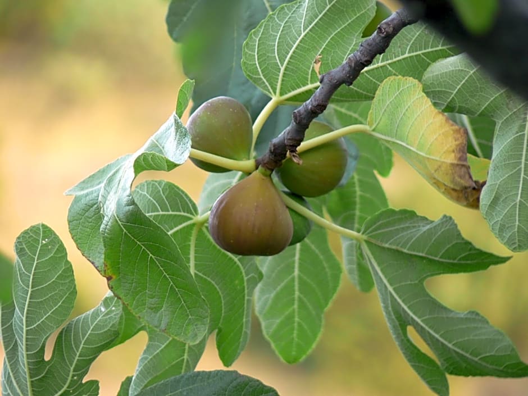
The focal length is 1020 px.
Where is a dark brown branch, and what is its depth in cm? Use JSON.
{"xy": [331, 87], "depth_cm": 51.3}
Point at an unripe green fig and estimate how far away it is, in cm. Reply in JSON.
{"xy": [251, 218], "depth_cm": 54.4}
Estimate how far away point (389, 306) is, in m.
0.636
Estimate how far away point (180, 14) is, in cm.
70.6
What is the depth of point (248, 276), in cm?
65.2
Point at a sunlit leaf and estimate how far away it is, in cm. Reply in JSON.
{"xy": [414, 307], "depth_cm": 62.8}
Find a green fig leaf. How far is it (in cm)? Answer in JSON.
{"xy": [139, 244], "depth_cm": 52.0}
